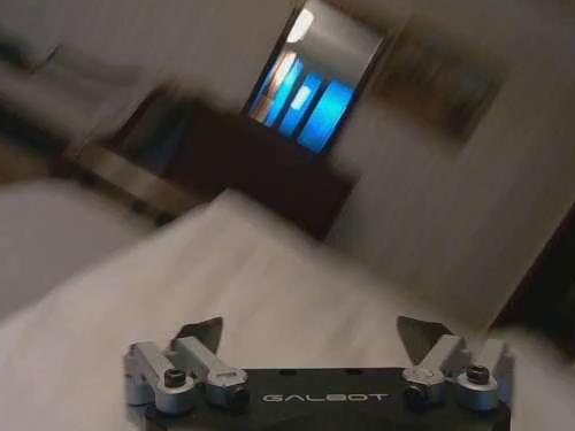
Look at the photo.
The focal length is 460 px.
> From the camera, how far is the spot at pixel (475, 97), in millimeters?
I'd say 3211 millimeters.
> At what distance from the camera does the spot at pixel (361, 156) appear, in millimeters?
3316 millimeters from the camera.
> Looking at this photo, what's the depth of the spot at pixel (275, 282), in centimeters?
About 102.1 centimeters from the camera.
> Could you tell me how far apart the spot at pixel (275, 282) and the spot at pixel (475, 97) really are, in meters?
It's about 2.759 meters.
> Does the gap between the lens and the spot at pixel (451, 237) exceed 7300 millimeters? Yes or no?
no
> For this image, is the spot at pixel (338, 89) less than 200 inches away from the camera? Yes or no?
yes
